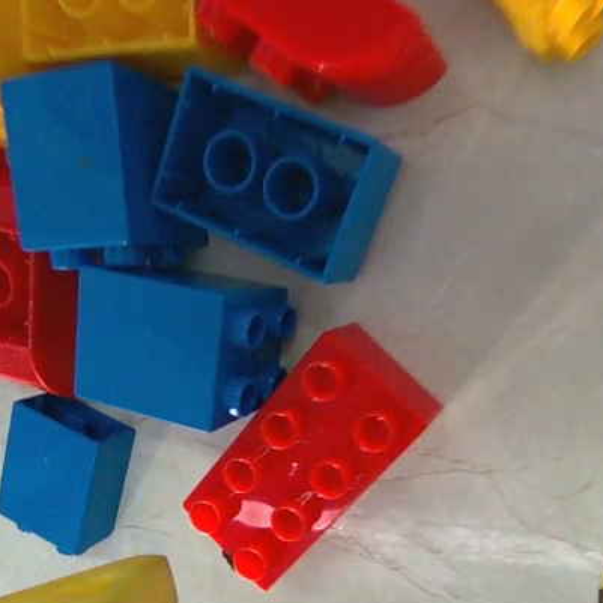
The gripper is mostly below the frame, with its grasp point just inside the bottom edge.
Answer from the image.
Measured at the fingertips, my distance to the red eight-stud brick is 5 centimetres.
